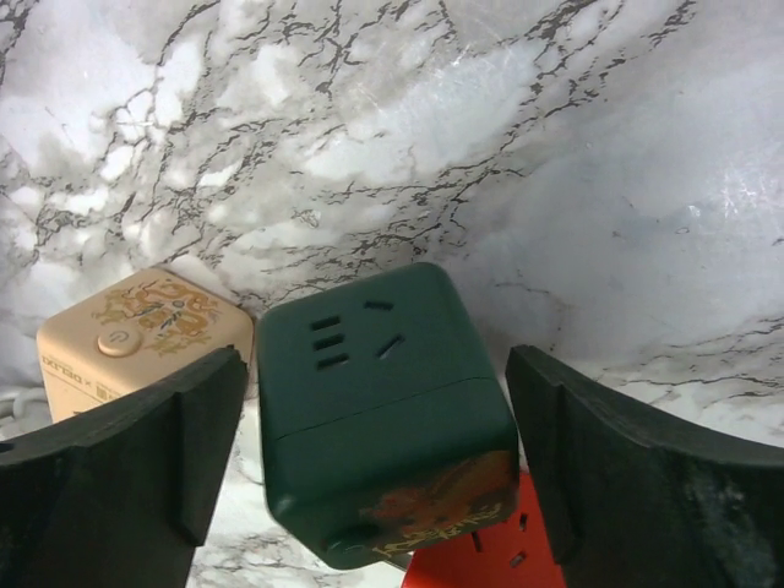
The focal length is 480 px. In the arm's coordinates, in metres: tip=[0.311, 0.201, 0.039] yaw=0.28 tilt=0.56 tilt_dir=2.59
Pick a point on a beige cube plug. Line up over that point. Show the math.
Beige cube plug: pixel (126, 337)
Spot straight below the gripper: (375, 360)
Error right in the image ≈ -0.087 m
Error up in the image ≈ -0.002 m
Image right, in the arm's axes = (cos(yaw), sin(yaw)) = (cos(0.28), sin(0.28)) = (0.961, 0.276)
Image up, in the arm's axes = (-sin(yaw), cos(yaw)) = (-0.276, 0.961)
Move = error right × image right + error up × image up = -0.087 × (0.961, 0.276) + (-0.002) × (-0.276, 0.961) = (-0.083, -0.026) m
Target = tip + move = (0.311, 0.201) + (-0.083, -0.026) = (0.228, 0.175) m
Distance to move = √((-0.083)² + (-0.026)²) = 0.087 m
Lined up to begin with (within 0.02 m)? 0.087 ≥ 0.02, so no
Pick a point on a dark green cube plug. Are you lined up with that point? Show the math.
Dark green cube plug: pixel (390, 431)
Spot straight below the gripper: (375, 360)
Error right in the image ≈ 0.022 m
Error up in the image ≈ 0.011 m (measured parallel to the ground, though from here the point appears below the landing spot)
Image right, in the arm's axes = (cos(yaw), sin(yaw)) = (cos(0.28), sin(0.28)) = (0.961, 0.276)
Image up, in the arm's axes = (-sin(yaw), cos(yaw)) = (-0.276, 0.961)
Move = error right × image right + error up × image up = 0.022 × (0.961, 0.276) + 0.011 × (-0.276, 0.961) = (0.018, 0.017) m
Target = tip + move = (0.311, 0.201) + (0.018, 0.017) = (0.329, 0.218) m
Distance to move = √(0.018² + 0.017²) = 0.025 m
Lined up (within 0.02 m)? 0.025 ≥ 0.02, so no
